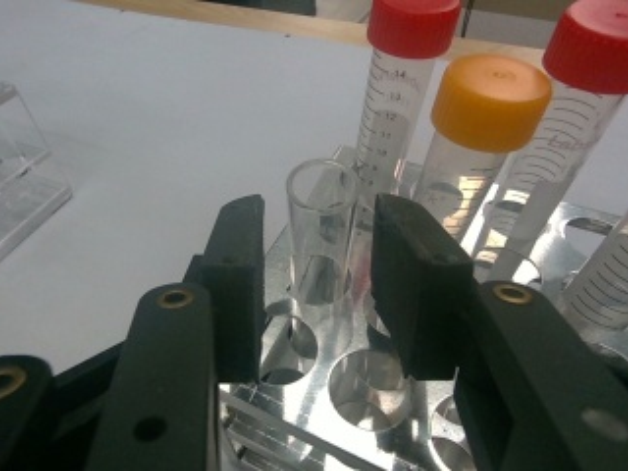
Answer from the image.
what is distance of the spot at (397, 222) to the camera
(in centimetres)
roughly 8 centimetres
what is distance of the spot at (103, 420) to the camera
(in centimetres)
roughly 5 centimetres
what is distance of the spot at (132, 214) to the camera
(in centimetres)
roughly 24 centimetres
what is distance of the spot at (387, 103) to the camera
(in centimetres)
roughly 12 centimetres
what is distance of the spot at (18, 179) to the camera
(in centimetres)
roughly 22 centimetres
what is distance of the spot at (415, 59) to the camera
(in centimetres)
roughly 10 centimetres
